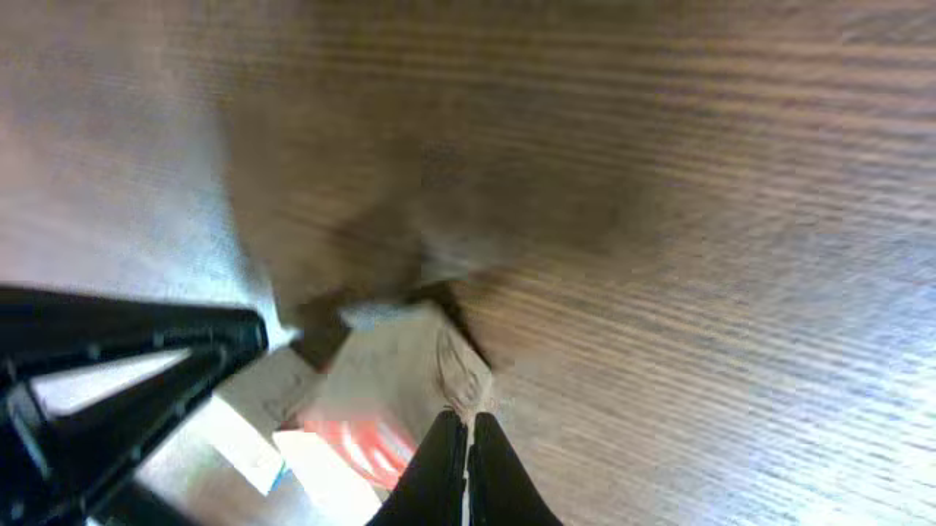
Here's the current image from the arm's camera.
To get my fingers lined up with the blurred block at (388, 387), which way and how far do I move sideways in m?

left by 0.016 meters

What's the end-effector-frame vertical offset between the gripper's line and the blurred block at (388, 387) in m?

up by 0.004 meters

Along the gripper's pointing direction, how far is the fingertip plane from the blurred block at (388, 387) in m?

0.010 meters

